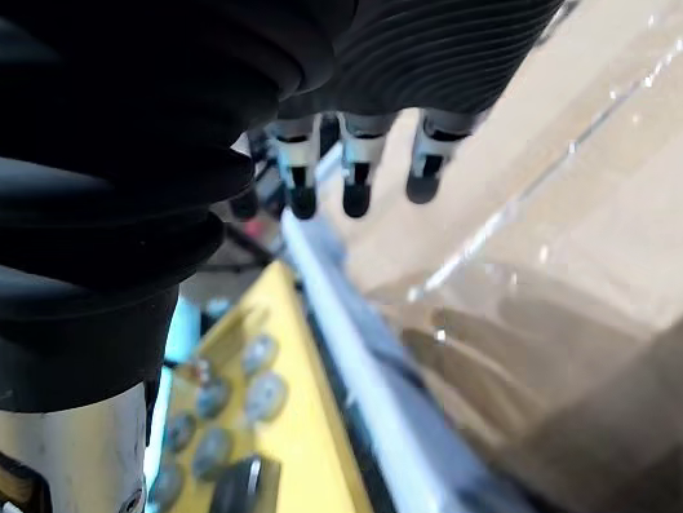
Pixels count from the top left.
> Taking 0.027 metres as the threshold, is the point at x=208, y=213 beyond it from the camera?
Yep
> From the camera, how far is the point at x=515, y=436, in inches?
Somewhere near 5.9 inches.
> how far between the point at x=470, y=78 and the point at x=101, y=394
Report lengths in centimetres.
9.8 centimetres or so.
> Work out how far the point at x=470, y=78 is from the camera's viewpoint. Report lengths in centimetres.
I'd say 9.0 centimetres.
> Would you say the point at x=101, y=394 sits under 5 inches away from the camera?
Yep
